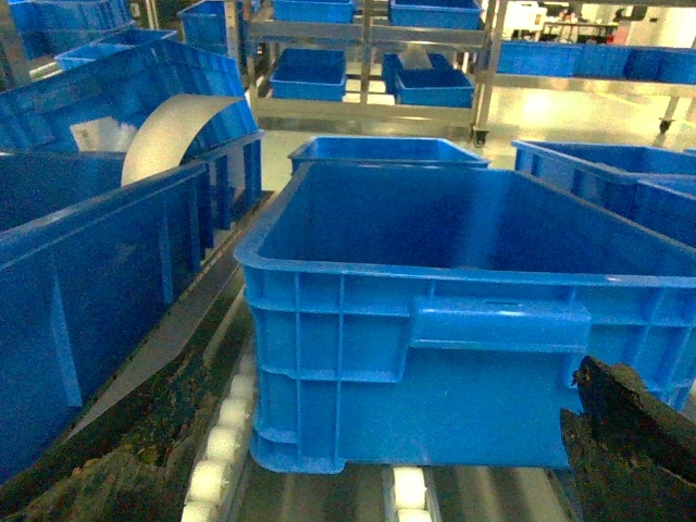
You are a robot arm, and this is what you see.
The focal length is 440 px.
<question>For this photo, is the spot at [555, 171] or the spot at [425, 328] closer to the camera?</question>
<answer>The spot at [425, 328].</answer>
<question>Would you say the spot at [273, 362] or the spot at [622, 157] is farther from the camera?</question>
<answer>The spot at [622, 157].</answer>
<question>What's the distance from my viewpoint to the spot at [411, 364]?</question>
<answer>Approximately 11.0 inches.</answer>
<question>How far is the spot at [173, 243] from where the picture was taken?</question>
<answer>Approximately 20.9 inches.</answer>
